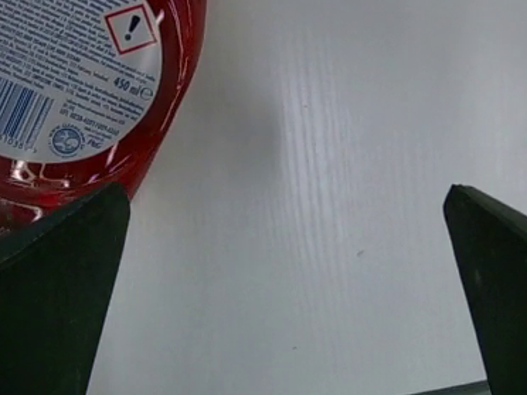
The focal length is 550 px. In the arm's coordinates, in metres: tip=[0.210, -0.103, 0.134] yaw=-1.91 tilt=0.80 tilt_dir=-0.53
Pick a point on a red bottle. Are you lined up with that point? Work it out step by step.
Red bottle: at (70, 55)
Going straight down, the gripper lands at: (244, 148)
Gap right in the image: about -0.071 m
Gap up in the image: about 0.042 m
Image right, in the arm's axes = (cos(yaw), sin(yaw)) = (cos(-1.91), sin(-1.91)) = (-0.333, -0.943)
Image up, in the arm's axes = (-sin(yaw), cos(yaw)) = (0.943, -0.333)
Move = gap right * image right + gap up * image up = -0.071 * (-0.333, -0.943) + 0.042 * (0.943, -0.333) = (0.063, 0.053) m
Goal = tip + move = (0.210, -0.103) + (0.063, 0.053) = (0.273, -0.050) m
Distance to move = sqrt(0.063^2 + 0.053^2) = 0.082 m
Lined up (within 0.02 m)? 0.082 >= 0.02, so no
